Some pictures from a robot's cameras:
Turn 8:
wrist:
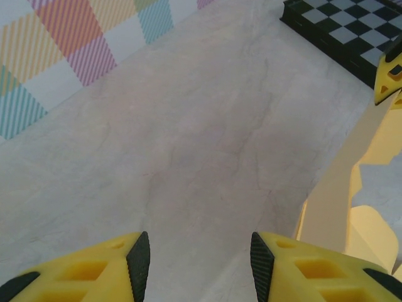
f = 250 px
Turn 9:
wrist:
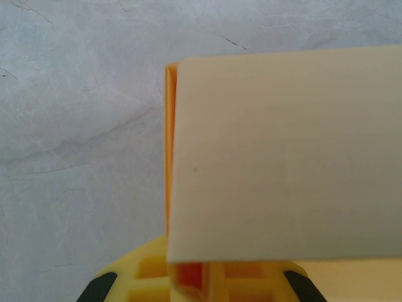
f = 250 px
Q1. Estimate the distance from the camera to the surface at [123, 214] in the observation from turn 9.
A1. 140mm.

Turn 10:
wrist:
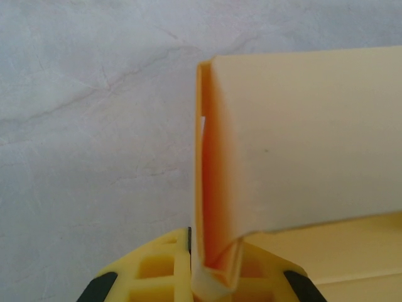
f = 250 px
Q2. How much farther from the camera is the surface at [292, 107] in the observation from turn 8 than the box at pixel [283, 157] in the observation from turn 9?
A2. 403mm.

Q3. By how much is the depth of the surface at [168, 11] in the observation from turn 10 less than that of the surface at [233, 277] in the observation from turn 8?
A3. 117mm.

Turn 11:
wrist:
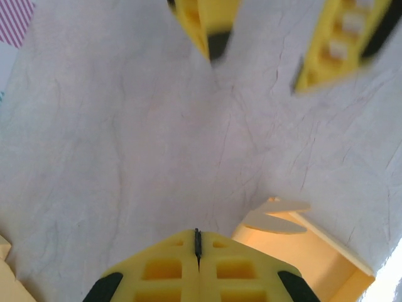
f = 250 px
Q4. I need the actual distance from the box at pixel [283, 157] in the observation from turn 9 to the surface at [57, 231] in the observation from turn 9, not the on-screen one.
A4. 139mm.

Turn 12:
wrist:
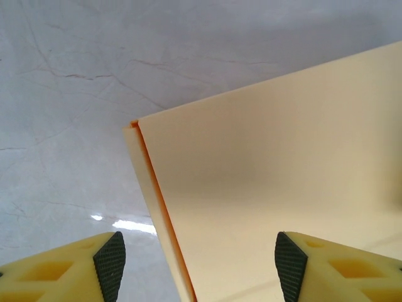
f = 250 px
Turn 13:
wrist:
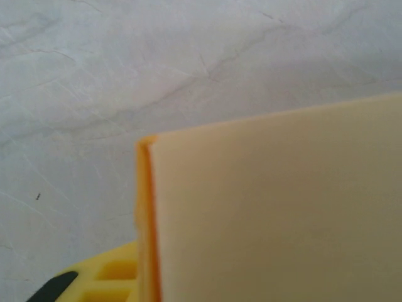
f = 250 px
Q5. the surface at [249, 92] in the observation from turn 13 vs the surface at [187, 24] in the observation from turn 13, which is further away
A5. The surface at [187, 24] in the observation from turn 13.

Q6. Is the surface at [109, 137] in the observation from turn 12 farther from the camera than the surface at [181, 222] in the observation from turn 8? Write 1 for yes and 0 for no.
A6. 0

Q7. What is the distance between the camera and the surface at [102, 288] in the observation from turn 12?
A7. 74mm.

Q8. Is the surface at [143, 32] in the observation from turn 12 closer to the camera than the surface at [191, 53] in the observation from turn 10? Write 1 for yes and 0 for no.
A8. 1

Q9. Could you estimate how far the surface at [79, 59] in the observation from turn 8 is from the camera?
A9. 475mm.

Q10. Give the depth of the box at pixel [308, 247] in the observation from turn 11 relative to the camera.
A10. 264mm.

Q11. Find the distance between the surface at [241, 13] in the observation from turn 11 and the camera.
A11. 312mm.

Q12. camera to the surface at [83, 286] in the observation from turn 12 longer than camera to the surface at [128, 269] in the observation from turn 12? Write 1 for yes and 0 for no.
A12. 0

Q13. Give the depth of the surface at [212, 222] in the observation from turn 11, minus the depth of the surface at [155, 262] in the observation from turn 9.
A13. 239mm.

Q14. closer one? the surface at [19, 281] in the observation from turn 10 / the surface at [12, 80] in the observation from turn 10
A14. The surface at [19, 281] in the observation from turn 10.

